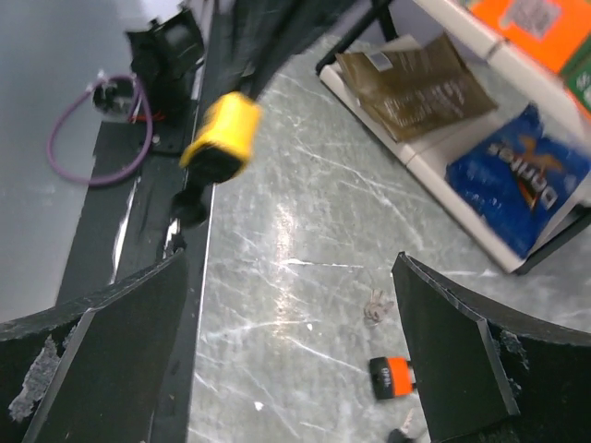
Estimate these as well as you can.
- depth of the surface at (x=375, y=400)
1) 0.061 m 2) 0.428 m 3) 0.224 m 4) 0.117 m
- 2
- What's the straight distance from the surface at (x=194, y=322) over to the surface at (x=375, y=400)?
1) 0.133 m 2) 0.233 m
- 2
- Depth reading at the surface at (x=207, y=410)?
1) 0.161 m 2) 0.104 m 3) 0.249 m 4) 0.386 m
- 4
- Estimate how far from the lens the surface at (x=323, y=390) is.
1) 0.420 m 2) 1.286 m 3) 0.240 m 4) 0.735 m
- 1
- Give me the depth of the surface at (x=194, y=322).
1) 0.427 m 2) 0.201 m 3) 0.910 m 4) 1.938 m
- 1
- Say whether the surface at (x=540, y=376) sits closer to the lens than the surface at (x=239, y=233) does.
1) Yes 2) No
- 1
